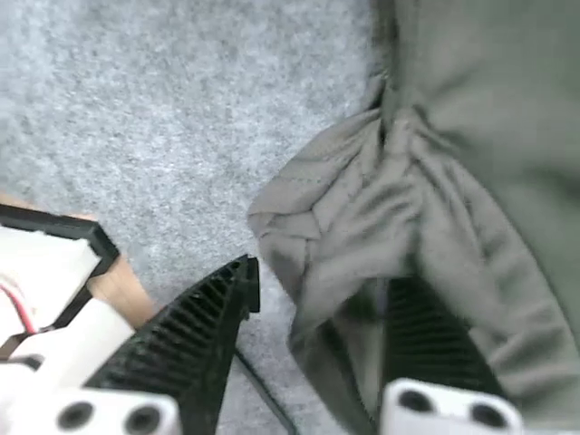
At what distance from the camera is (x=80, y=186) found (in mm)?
136

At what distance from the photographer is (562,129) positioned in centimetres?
10.5

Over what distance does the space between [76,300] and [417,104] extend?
13.9 centimetres

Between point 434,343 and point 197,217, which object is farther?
point 197,217

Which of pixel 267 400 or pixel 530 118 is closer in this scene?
pixel 530 118

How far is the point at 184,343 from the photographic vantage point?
0.092 m

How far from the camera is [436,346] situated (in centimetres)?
9.1

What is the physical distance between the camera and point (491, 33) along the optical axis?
0.322 ft

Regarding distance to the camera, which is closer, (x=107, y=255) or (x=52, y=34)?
(x=52, y=34)

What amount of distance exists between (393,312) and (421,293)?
1.2 centimetres

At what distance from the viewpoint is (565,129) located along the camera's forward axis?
0.345ft

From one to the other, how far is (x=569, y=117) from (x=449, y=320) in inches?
2.35

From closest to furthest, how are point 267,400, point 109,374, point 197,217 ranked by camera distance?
point 109,374
point 197,217
point 267,400

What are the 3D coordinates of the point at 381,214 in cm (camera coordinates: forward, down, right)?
(11.7, 0.1, 2.8)

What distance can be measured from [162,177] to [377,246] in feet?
0.229

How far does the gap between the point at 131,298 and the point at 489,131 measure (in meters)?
0.134

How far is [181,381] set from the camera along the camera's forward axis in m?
0.083

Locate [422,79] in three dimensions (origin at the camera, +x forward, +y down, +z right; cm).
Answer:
(10.5, -3.4, 3.5)

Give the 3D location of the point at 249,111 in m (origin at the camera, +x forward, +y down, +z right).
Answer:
(0.117, -0.029, -0.010)

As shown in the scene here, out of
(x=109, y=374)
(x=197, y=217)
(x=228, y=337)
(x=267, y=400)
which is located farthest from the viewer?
(x=267, y=400)

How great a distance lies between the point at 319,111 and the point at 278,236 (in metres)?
0.038

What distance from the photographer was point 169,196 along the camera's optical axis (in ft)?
0.438

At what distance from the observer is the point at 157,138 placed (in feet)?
0.409
